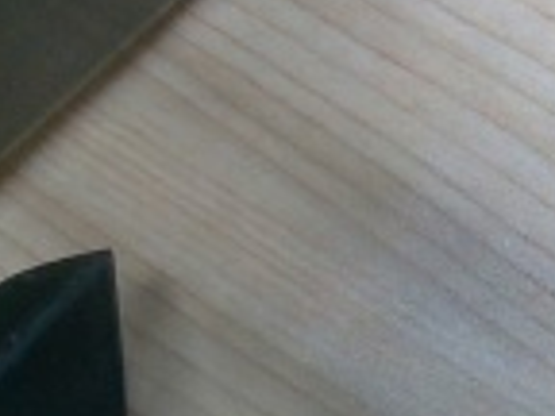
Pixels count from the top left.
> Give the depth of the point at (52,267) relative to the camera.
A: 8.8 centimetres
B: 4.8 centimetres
A: 8.8 centimetres
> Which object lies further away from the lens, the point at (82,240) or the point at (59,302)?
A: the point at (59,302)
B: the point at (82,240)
B: the point at (82,240)
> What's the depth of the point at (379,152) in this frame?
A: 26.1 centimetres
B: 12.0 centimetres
B: 12.0 centimetres
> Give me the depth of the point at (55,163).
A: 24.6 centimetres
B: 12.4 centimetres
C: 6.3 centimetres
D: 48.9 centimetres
B: 12.4 centimetres
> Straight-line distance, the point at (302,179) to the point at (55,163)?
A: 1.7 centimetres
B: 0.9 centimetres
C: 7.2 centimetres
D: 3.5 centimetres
D: 3.5 centimetres
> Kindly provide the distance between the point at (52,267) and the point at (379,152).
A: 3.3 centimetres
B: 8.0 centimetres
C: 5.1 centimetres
C: 5.1 centimetres
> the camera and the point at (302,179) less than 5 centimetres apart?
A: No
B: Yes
A: No
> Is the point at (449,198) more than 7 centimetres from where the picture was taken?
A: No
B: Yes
B: Yes
